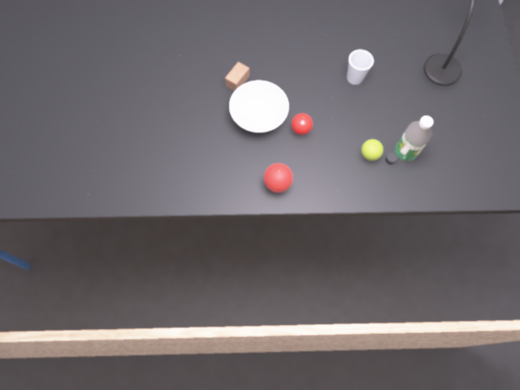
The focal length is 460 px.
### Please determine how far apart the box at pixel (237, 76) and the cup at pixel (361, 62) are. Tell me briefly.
Looks like 38 cm.

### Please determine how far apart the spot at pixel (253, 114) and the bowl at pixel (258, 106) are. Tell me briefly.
Looks like 3 cm.

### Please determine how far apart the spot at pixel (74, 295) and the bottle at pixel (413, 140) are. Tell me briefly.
Looks like 151 cm.

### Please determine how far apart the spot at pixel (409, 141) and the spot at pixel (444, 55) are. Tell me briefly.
Looks like 41 cm.

